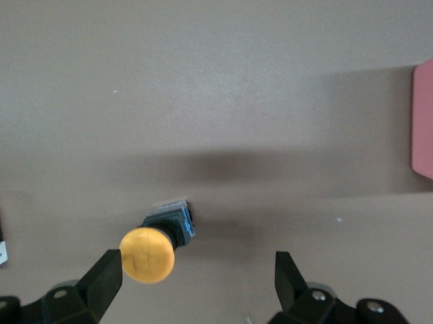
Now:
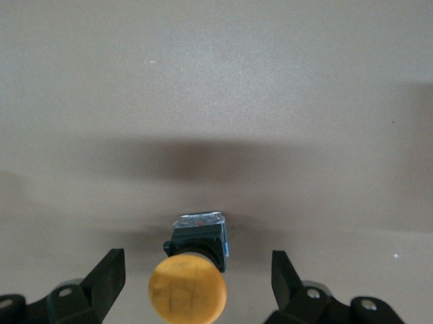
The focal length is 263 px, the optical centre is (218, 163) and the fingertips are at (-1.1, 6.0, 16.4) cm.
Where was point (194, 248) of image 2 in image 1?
[155, 225]
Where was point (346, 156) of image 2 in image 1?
[280, 143]
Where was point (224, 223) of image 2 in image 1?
[186, 209]
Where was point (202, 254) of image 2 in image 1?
[159, 229]
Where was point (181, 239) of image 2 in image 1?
[149, 222]
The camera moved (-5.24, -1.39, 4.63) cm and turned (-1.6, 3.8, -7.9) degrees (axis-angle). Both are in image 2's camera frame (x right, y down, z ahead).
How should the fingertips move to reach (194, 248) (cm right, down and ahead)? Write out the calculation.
Match in image 1: (155, 225)
Lens distortion: small
With the camera's turn undone = (155, 225) rotated by (1.6, -3.8, 7.9) degrees = (129, 208)
Shift in x = 129 − 194 = -65 px
Pixels from centre = 129 − 218 = -89 px
Depth = (focal length × move right − pixels from centre × move ahead) / shift = (263 × (-5.24) − (-89) × 4.63) / (-65) = (-1378.12 − (-412.07)) / (-65) = -966.05 / (-65) = 14.9 cm
Right of the camera = (x − centre x) × depth / focal length = (194 − 218) × 14.9 / 263 = -1.4 cm
Down from the camera = (y − centre y) × depth / focal length = (248 − 163) × 14.9 / 263 = 4.8 cm
From the fingertips = (right, down, depth) − fingertips = (-1.4, 4.8, 14.9) − (-1.1, 6.0, 16.4) = (-0.3, -1.2, -1.5) cm
Between the fingers? maybe
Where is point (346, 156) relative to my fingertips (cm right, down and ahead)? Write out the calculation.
Match in image 1: (280, 143)
Lens distortion: small
With the camera's turn undone = (280, 143) rotated by (1.6, -3.8, 7.9) degrees = (265, 143)
Shift in x = 265 − 346 = -81 px
Pixels from centre = 265 − 218 = 47 px
Depth = (focal length × move right − pixels from centre × move ahead) / shift = (263 × (-5.24) − 47 × 4.63) / (-81) = (-1378.12 − 217.61) / (-81) = -1595.73 / (-81) = 19.7 cm
Right of the camera ≈ 9.8 cm
Down from the camera ≈ -0.5 cm
From the fingertips = (right, down, depth) − fingertips = (9.8, -0.5, 19.7) − (-1.1, 6.0, 16.4) = (10.9, -6.5, 3.3) cm
Between the fingers? no
